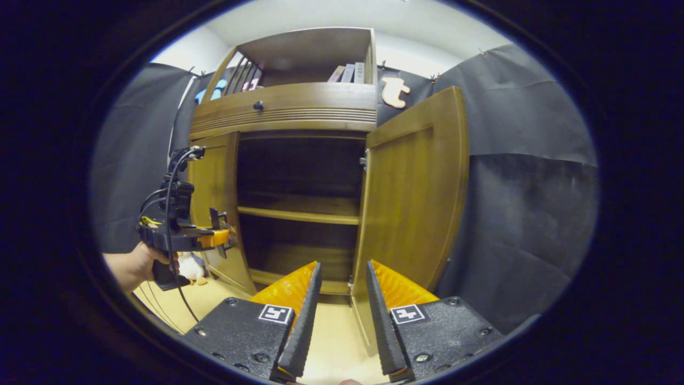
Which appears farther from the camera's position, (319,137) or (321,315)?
(321,315)

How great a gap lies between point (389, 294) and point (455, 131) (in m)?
0.143

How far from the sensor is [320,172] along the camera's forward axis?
0.645 metres

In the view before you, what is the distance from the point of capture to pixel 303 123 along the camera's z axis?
0.344 metres

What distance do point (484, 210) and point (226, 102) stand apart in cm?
108.0

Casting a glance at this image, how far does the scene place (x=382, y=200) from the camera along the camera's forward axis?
0.280 meters

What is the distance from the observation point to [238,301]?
63 millimetres

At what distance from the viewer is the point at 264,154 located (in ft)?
2.070

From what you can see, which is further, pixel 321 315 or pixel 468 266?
pixel 468 266

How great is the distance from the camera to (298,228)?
2.424ft

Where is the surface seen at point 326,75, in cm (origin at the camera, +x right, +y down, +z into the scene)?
(-8.3, -68.7, 64.6)

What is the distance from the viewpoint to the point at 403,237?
0.199 meters

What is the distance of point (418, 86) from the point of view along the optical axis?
0.891m

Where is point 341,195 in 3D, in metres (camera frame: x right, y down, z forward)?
(-0.004, -0.005, 0.659)

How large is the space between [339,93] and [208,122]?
15.28 inches

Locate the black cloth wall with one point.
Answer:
(523, 203)

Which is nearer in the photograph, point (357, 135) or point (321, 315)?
point (357, 135)

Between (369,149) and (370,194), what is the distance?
109mm
